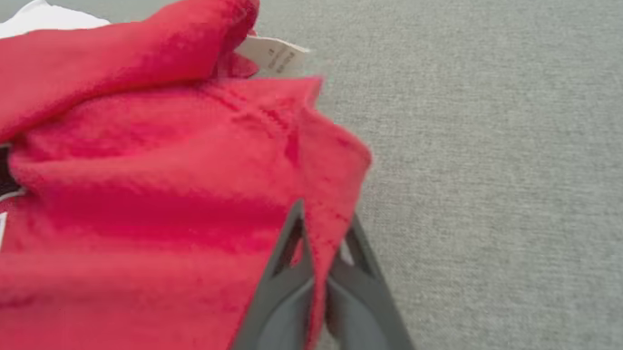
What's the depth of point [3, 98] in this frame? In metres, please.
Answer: 0.179
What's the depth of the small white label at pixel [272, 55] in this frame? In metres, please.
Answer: 0.226
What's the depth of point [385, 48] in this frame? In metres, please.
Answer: 0.245
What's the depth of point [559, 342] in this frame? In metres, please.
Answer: 0.128
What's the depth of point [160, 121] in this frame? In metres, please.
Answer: 0.172
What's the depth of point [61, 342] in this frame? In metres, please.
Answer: 0.127
